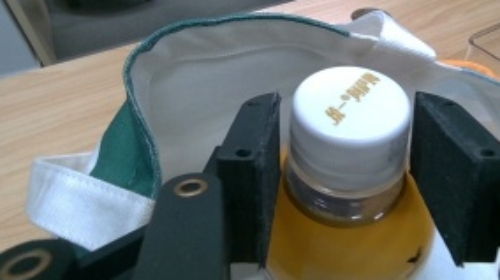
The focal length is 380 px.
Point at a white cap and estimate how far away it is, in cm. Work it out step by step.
Location: (351, 104)
Edge pixels: (290, 124), (408, 135)
Span in the image = √((408 - 290)² + (135 - 124)²) = 119 px
True span ≈ 2.7 cm
Depth = focal length · true span / span in the image = 380 · 2.7 / 119 = 8.6 cm
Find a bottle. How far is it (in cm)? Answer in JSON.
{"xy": [351, 235], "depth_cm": 9.1}
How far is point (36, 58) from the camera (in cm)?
124.4
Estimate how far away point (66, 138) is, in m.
0.309
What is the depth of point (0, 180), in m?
0.277
